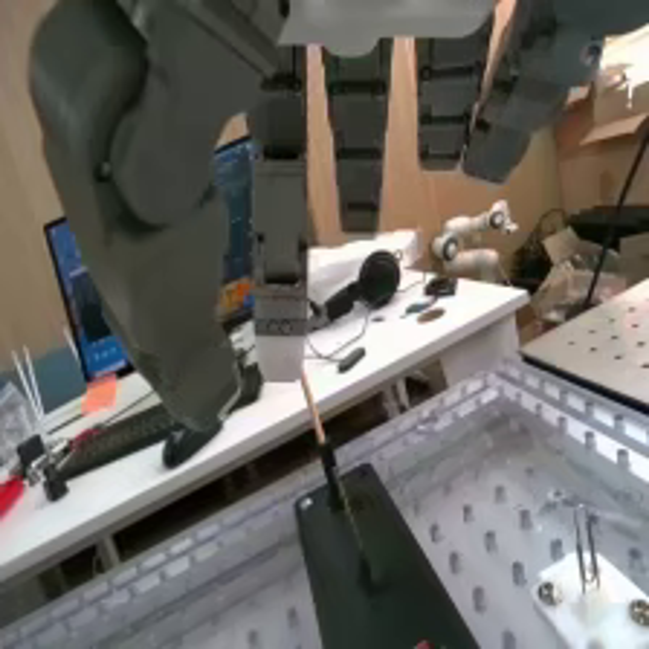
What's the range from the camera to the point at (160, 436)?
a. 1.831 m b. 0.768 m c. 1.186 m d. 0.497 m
b
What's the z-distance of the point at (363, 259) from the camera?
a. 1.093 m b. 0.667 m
a
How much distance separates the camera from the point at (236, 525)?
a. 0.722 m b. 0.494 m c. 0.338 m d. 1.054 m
c
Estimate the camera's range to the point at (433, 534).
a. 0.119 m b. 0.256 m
b
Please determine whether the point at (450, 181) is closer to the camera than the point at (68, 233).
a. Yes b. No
b
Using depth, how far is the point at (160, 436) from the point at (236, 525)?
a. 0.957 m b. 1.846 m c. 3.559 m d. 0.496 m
d
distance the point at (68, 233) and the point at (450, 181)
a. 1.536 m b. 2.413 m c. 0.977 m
b
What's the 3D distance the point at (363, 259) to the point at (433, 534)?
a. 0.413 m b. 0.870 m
b
